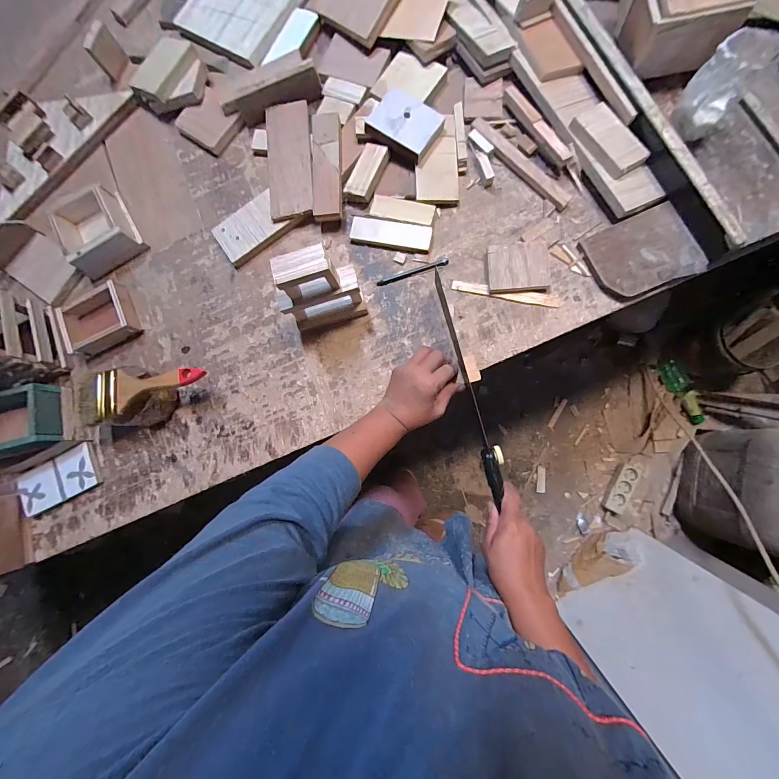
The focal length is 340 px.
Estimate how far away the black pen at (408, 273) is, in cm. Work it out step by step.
Edge pixels: (376, 284), (449, 260)
True size parallel to the image plane ~ 12.0 cm
Size in the image = sqrt((449 - 376)**2 + (284 - 260)**2) = 77 px
Depth = focal length * true size / size in the image = 340 * 12.0 / 77 = 53.0 cm
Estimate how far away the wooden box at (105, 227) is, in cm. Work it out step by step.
Edge pixels: (70, 195), (113, 271)
True size parallel to the image plane ~ 14.7 cm
Size in the image = sqrt((113 - 70)**2 + (271 - 195)**2) = 87 px
Depth = focal length * true size / size in the image = 340 * 14.7 / 87 = 57.4 cm
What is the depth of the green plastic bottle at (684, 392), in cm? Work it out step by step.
Edge pixels: (660, 363), (704, 421)
True size parallel to the image plane ~ 23.5 cm
Size in the image = sqrt((704 - 660)**2 + (421 - 363)**2) = 73 px
Depth = focal length * true size / size in the image = 340 * 23.5 / 73 = 109.5 cm
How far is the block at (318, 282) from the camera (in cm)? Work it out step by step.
Edge pixels: (277, 300), (357, 276)
True size parallel to the image plane ~ 11.4 cm
Size in the image = sqrt((357 - 277)**2 + (300 - 276)**2) = 84 px
Depth = focal length * true size / size in the image = 340 * 11.4 / 84 = 46.1 cm
